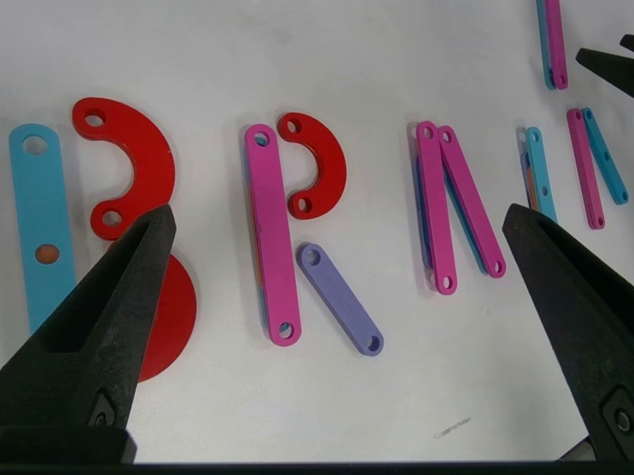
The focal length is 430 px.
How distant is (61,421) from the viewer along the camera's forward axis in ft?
0.202

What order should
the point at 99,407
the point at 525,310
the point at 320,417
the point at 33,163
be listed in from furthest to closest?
the point at 525,310 → the point at 320,417 → the point at 33,163 → the point at 99,407

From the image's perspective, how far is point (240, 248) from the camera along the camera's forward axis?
0.819 ft

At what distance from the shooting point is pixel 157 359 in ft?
0.699

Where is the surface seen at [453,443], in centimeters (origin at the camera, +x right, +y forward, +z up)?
(10.0, 31.6, -15.2)

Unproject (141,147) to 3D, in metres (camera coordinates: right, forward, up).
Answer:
(-0.092, 0.220, 0.047)

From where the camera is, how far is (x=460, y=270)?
341 millimetres

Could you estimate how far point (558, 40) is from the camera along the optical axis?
1.434 ft

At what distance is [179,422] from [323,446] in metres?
0.091

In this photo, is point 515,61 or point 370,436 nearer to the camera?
point 370,436

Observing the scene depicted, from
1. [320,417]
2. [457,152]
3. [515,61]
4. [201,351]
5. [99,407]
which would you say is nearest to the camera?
[99,407]

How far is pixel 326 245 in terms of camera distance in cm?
28.0

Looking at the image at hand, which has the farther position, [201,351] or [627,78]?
[627,78]

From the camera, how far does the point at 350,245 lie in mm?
290

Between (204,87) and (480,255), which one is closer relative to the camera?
(204,87)

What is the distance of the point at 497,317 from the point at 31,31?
36.9 centimetres

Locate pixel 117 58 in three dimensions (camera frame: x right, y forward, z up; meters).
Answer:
(-0.108, 0.225, 0.097)

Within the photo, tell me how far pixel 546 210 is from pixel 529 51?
16.3 cm

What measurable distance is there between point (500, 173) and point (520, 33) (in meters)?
0.153

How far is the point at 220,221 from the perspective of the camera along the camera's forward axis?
0.245m

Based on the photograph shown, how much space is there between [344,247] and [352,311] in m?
0.043

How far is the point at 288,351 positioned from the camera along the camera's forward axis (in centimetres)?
25.8

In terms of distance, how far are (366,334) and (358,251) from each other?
0.056m
